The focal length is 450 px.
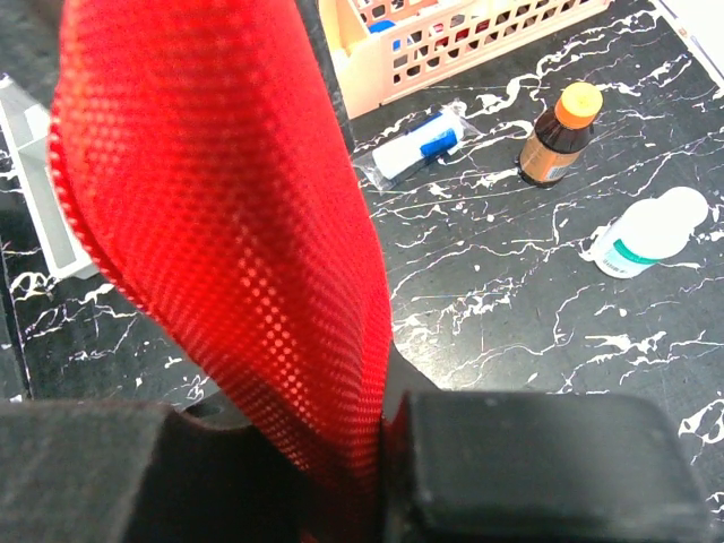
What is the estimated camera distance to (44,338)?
410mm

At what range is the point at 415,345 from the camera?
0.380 metres

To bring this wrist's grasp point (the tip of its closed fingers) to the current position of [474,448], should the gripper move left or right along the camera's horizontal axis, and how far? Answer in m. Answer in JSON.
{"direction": "right", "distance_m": 0.016}

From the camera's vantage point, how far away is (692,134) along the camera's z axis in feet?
1.339

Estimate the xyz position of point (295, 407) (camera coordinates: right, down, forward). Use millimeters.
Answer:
(-10, 19, 64)

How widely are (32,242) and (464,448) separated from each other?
52.9 cm

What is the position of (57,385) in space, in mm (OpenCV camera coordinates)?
(-276, 99, 398)

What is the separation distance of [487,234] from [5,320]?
1.507 feet

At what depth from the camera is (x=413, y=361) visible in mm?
377

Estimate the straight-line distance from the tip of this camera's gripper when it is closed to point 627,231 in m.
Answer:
0.275

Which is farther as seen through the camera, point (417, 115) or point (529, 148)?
point (417, 115)

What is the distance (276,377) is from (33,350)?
45.8 cm

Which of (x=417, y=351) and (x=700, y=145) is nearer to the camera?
(x=417, y=351)

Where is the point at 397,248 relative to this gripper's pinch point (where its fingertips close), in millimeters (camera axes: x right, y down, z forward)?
(40, -41, 254)

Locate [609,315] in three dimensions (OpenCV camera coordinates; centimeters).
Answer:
(20.8, 3.3, 37.3)

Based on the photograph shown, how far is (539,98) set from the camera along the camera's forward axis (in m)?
0.430

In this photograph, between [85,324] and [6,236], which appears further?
[6,236]

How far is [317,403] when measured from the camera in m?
0.065

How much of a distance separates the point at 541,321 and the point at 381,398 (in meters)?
0.331

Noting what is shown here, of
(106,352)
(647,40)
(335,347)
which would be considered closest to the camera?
(335,347)

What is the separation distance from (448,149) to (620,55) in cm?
20.2

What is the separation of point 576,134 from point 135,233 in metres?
0.353

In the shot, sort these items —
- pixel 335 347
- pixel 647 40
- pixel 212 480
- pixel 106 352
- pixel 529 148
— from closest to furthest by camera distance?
pixel 212 480, pixel 335 347, pixel 529 148, pixel 106 352, pixel 647 40

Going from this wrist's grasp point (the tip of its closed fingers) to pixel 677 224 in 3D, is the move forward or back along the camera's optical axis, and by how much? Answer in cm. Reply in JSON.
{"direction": "forward", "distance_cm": 14.2}

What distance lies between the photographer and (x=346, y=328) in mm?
69

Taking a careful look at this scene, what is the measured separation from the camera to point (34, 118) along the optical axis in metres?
0.471

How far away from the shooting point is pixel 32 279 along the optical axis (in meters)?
0.427
